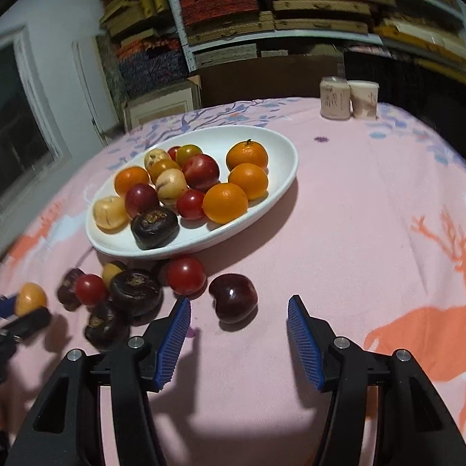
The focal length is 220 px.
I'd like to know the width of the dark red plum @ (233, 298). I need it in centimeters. 2.7
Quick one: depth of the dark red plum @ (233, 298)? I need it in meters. 0.128
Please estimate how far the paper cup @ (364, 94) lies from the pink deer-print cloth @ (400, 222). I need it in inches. 13.4
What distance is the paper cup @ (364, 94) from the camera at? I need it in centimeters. 31.8
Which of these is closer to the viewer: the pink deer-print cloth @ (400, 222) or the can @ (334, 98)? pink deer-print cloth
